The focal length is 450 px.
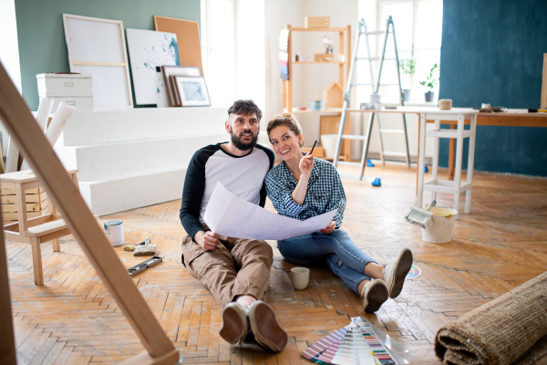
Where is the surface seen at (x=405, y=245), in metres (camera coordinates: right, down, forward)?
(0.87, 0.42, 2.96)

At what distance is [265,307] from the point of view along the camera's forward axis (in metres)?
1.61

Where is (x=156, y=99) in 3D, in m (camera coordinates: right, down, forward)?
(-1.36, -0.97, 5.20)

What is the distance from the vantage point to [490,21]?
17.8ft

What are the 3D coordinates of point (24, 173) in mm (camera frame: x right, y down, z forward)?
(-1363, -47, 2445)

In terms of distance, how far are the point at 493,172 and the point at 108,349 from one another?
529 cm

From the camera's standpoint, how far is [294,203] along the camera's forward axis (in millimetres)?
2279

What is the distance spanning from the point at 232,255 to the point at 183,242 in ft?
0.94

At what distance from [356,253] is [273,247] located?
100 centimetres

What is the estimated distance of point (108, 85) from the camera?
4.71 meters

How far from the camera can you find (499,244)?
117 inches

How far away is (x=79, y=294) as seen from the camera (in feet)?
7.32

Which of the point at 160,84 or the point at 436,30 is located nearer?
the point at 160,84

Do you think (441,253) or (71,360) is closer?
(71,360)

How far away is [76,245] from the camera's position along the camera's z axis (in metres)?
3.02

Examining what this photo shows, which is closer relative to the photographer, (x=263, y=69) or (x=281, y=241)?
(x=281, y=241)

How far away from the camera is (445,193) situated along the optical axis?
4.48 meters

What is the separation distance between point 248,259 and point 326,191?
60 cm

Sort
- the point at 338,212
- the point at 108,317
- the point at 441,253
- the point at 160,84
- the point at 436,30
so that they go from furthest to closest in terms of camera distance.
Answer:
1. the point at 436,30
2. the point at 160,84
3. the point at 441,253
4. the point at 338,212
5. the point at 108,317

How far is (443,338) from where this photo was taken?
1.62 metres

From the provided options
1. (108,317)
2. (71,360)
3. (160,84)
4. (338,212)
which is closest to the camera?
(71,360)

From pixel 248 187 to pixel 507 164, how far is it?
435 cm

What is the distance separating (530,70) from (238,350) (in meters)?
5.09
